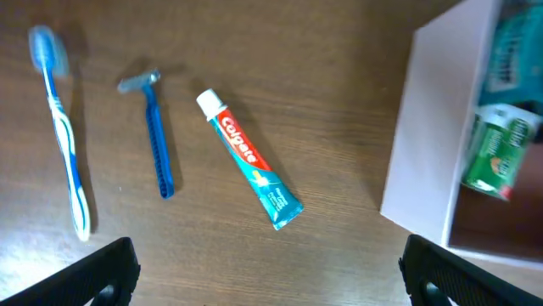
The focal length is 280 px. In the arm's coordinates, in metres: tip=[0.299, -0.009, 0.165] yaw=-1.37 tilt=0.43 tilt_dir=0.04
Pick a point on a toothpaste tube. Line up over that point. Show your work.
Toothpaste tube: at (283, 207)
Where the gripper would land: (258, 185)
Offset right in the picture ≈ 0.024 m
Offset up in the picture ≈ -0.022 m
Picture right, in the arm's axes = (cos(yaw), sin(yaw)) = (cos(-1.37), sin(-1.37)) = (0.199, -0.980)
Picture up, in the arm's axes = (-sin(yaw), cos(yaw)) = (0.980, 0.199)
Move = offset right * picture right + offset up * picture up = 0.024 * (0.199, -0.980) + (-0.022) * (0.980, 0.199) = (-0.017, -0.028) m
Target = tip + move = (0.299, -0.009) + (-0.017, -0.028) = (0.282, -0.037) m
Distance to move = sqrt((-0.017)^2 + (-0.028)^2) = 0.033 m
Already lined up (within 0.02 m)? 0.033 >= 0.02, so no
